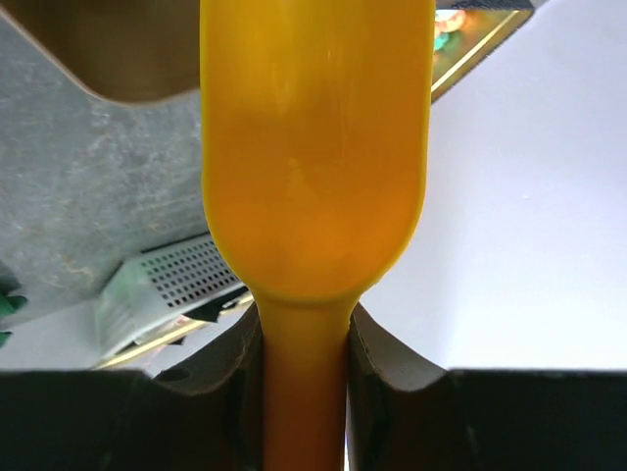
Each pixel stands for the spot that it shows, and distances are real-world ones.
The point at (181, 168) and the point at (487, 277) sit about 46.6cm from each other.
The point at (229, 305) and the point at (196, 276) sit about 6.3cm from each other.
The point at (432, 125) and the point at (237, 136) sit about 54.4cm from each other.
